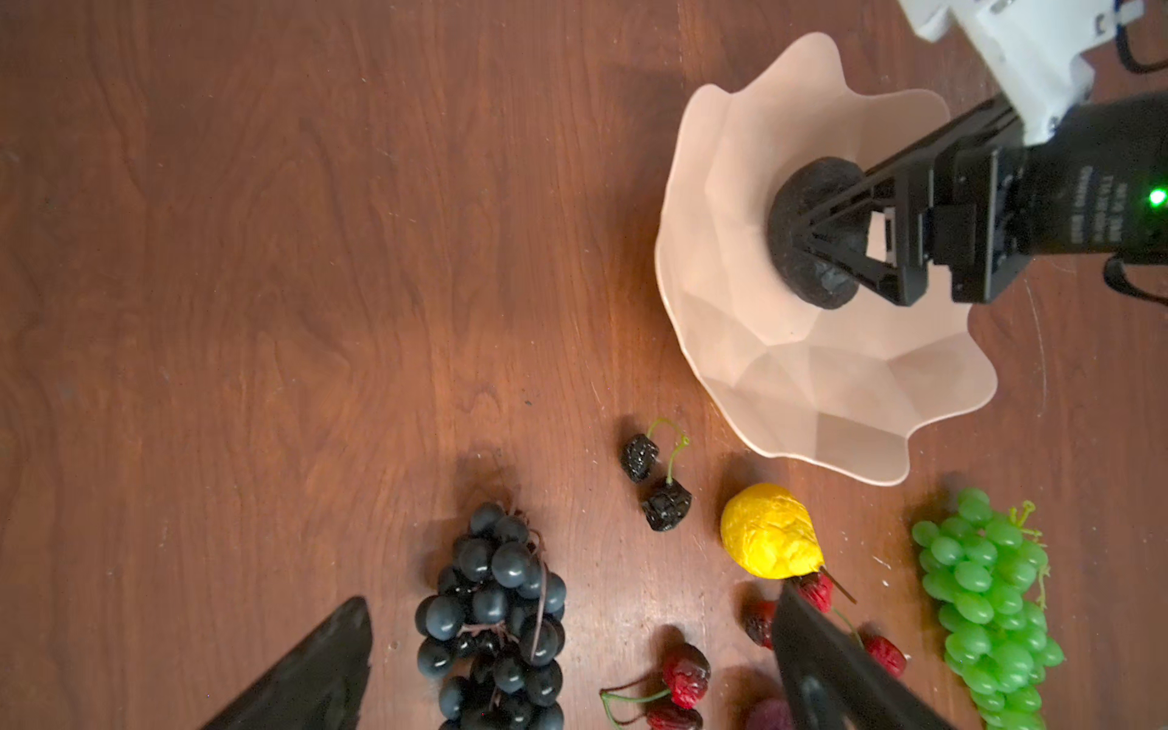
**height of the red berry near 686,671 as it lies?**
1.0 inches

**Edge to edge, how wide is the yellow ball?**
2.1 inches

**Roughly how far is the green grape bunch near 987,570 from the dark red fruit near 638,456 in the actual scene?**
10.3 inches

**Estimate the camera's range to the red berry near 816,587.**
10.8 inches

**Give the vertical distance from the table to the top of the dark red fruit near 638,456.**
0.9 inches

